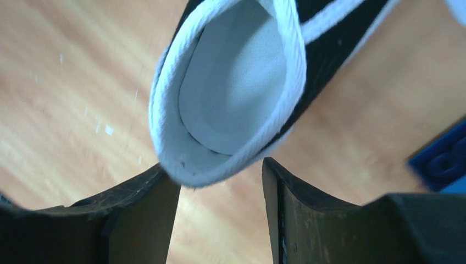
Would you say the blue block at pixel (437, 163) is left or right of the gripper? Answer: right
